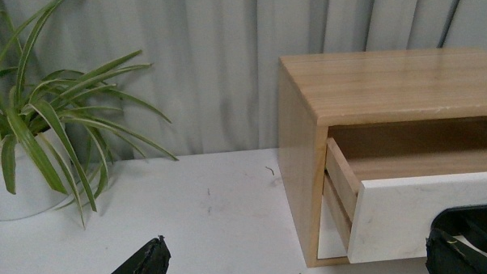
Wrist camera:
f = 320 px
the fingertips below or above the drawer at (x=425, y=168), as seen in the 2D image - below
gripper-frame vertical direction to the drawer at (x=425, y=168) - down
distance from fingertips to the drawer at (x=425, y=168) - 334 millimeters
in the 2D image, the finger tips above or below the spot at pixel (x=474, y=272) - above
